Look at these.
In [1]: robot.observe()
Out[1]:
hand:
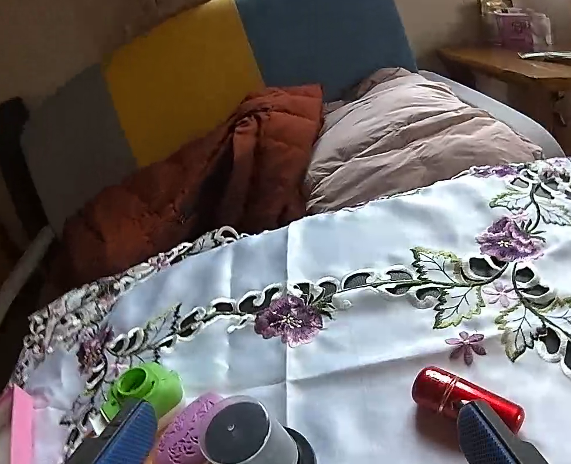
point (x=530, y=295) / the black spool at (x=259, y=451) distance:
229 mm
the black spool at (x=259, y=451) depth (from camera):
148 mm
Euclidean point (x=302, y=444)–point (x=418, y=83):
650 mm
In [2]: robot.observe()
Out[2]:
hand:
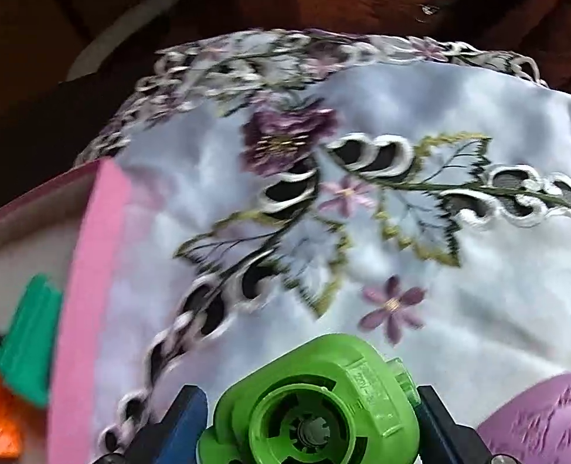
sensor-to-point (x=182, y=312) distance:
169 mm
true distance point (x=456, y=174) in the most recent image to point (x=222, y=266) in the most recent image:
128 mm
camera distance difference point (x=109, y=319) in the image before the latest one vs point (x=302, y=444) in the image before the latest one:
188 mm
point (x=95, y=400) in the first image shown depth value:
282 mm
